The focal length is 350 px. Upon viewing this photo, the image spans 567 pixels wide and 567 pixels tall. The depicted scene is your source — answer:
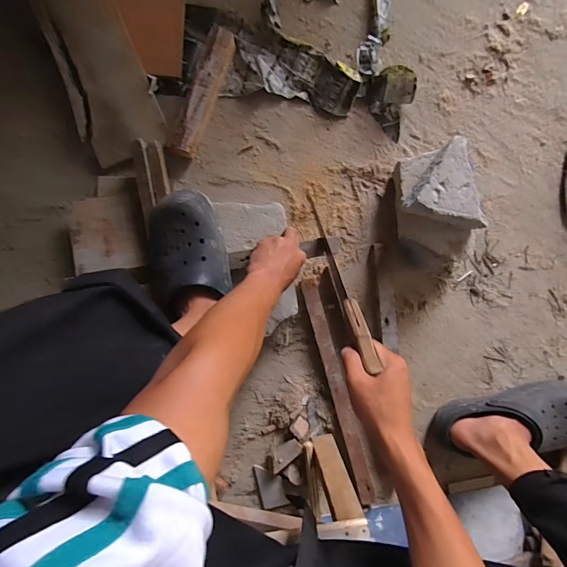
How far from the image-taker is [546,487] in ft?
1.507

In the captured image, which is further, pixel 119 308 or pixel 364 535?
pixel 364 535

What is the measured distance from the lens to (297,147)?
695 millimetres

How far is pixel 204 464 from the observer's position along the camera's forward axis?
225mm

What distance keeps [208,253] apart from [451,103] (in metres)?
0.572

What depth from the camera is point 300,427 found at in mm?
671

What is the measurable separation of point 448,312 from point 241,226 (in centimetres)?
43.7

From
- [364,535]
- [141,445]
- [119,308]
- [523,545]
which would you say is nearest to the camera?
[141,445]

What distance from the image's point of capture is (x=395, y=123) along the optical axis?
690 mm

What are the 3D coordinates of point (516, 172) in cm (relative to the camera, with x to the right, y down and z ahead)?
(46.7, -22.3, 70.0)

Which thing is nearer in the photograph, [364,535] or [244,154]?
[364,535]

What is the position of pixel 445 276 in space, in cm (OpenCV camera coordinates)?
(32.1, -1.4, 69.2)

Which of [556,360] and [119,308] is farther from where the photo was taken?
[556,360]

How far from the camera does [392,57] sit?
2.297ft

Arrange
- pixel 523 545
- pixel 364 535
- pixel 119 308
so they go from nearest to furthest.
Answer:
pixel 119 308 < pixel 364 535 < pixel 523 545

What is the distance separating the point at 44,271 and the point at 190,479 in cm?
67.5

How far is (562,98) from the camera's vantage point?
0.701 m

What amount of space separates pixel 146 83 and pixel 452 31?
2.006ft

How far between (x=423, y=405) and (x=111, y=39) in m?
0.924

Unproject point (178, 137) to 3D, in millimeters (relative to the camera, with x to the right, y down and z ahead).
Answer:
(-199, -275, 661)

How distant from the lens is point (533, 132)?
27.45 inches

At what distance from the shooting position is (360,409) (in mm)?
374

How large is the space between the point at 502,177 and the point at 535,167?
0.066 metres
